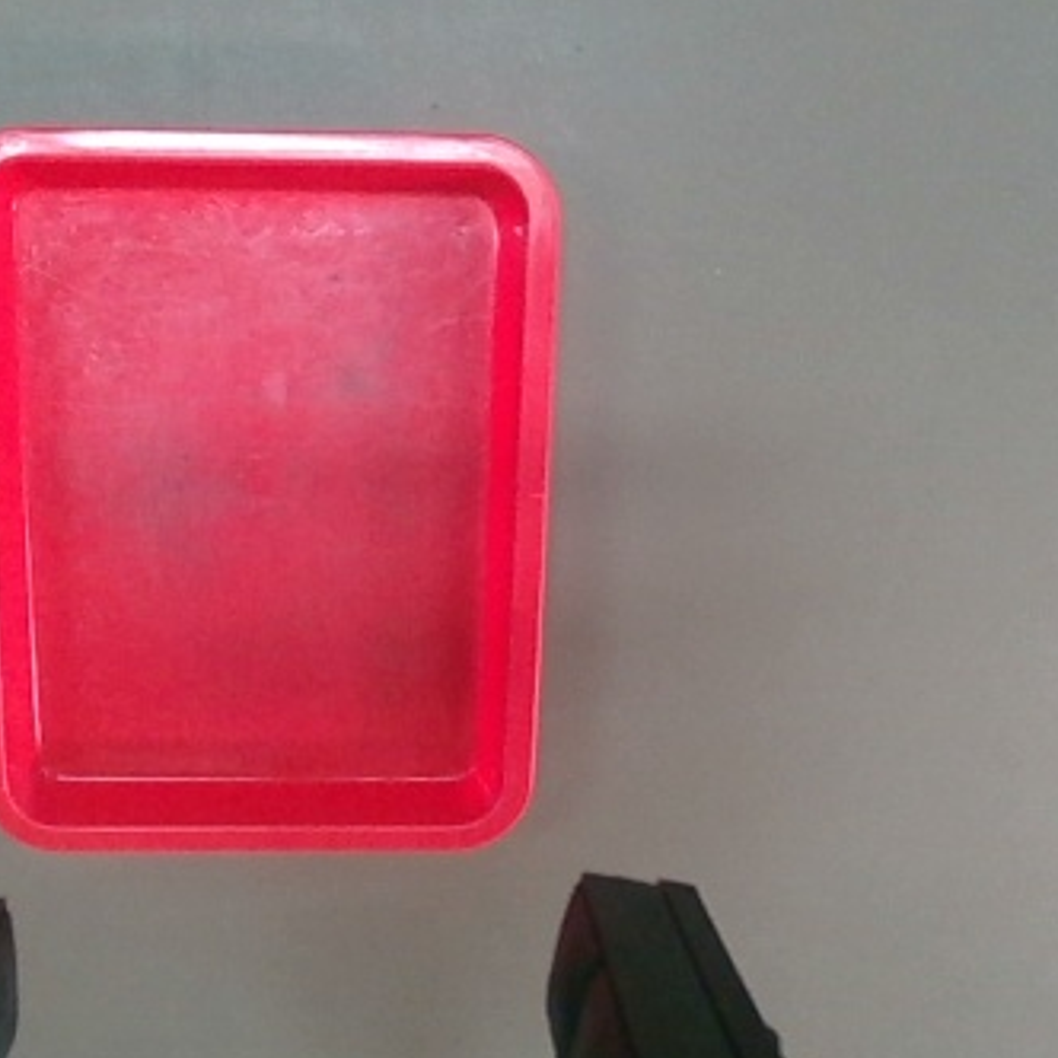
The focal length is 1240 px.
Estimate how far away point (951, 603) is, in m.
0.610
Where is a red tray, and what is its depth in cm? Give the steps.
Pixel: (253, 358)
Edges: (251, 135), (251, 846)
Size in pixels = 846 - 135 = 711 px
Physical size ≈ 32.9 cm
Distance = focal length * physical size / size in pixels = 1240 * 32.9 / 711 = 57.4 cm
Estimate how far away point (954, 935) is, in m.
0.653
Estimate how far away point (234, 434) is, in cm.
57.8
